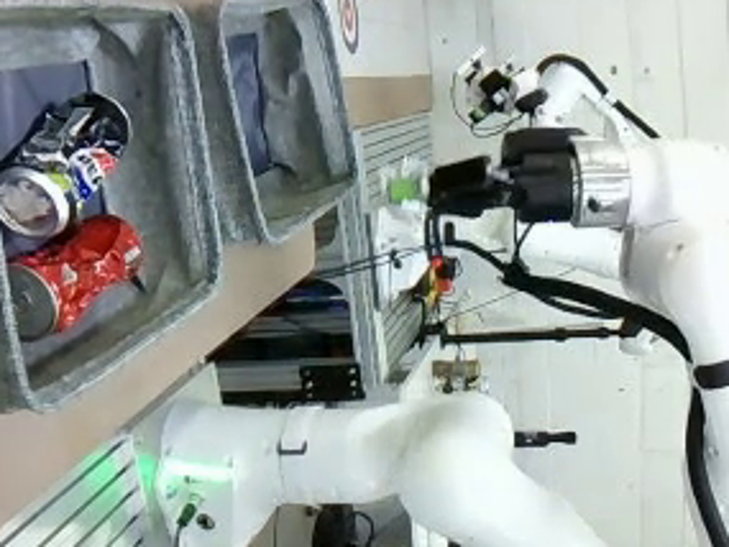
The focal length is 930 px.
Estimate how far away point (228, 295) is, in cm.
91.0
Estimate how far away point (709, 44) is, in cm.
340.5
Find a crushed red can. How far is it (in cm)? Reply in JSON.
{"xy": [60, 282], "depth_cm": 54.2}
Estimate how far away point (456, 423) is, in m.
0.962
